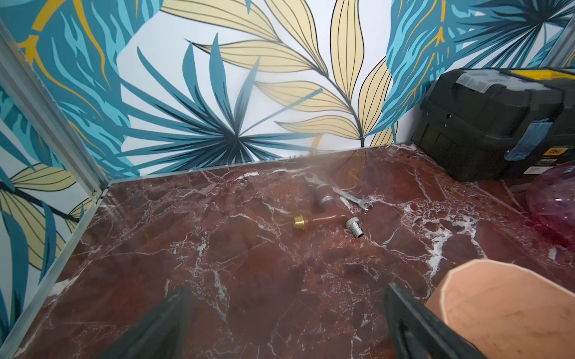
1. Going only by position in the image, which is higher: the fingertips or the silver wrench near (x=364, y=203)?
In the image, the silver wrench near (x=364, y=203) appears higher than the fingertips.
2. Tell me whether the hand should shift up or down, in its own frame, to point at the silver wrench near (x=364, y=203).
Move down.
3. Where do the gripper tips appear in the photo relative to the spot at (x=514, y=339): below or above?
The gripper tips appear above the spot at (x=514, y=339) in the photo.
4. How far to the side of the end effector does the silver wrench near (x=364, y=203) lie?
Roughly 6.0in right.
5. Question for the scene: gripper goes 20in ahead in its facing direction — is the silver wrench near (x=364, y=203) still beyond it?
no
